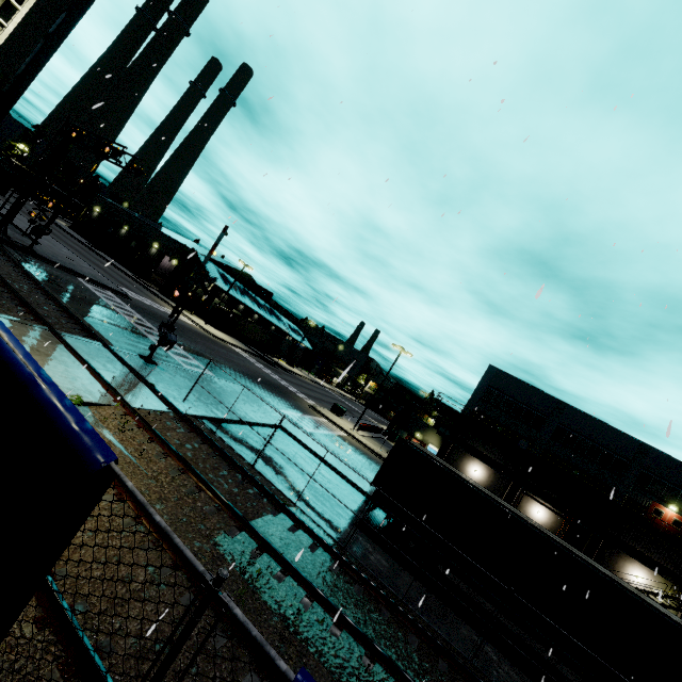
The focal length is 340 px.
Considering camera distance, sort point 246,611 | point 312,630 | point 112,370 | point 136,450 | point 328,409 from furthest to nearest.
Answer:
point 328,409
point 112,370
point 136,450
point 312,630
point 246,611

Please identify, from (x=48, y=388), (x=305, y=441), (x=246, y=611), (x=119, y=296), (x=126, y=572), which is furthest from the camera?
(x=119, y=296)

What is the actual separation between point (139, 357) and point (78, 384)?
5995mm

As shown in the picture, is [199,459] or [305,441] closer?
[199,459]

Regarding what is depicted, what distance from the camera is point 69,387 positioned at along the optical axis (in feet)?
31.3

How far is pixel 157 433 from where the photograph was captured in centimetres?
962

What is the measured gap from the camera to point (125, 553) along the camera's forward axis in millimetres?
5613

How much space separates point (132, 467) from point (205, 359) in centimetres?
1857

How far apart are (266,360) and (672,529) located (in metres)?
49.7

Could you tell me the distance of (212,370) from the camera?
23.9 m

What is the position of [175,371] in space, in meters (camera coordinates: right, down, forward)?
(-8.34, 1.53, 17.16)

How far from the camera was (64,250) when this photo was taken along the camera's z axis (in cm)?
3266

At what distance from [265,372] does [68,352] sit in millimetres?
28275

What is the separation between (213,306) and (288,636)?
55579mm

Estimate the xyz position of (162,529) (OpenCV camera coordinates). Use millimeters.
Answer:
(-1110, 1170, 2121)

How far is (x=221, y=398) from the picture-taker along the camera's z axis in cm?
1759

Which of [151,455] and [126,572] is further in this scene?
[151,455]

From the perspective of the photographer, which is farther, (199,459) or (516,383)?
(516,383)

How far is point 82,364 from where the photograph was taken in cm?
1138

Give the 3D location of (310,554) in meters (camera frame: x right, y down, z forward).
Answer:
(-0.79, 5.57, 8.88)

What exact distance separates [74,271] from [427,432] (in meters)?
44.0

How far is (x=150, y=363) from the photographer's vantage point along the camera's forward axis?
15.9m

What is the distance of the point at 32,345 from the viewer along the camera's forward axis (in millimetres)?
10547
